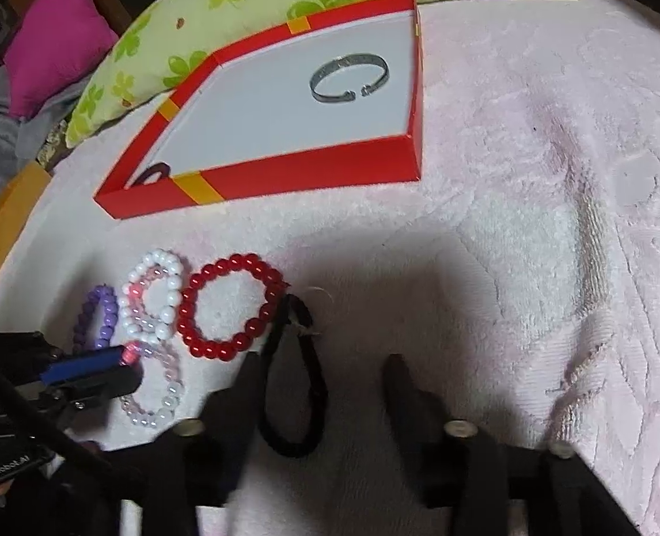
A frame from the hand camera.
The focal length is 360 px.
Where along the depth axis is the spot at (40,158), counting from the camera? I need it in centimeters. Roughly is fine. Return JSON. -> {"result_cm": 57}
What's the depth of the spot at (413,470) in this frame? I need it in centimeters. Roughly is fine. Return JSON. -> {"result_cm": 7}
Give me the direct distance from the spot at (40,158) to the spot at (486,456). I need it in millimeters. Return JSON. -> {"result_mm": 899}
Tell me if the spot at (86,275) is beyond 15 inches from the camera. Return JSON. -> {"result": false}
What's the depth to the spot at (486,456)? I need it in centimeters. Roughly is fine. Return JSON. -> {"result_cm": 7}
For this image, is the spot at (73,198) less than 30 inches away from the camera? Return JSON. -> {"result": true}
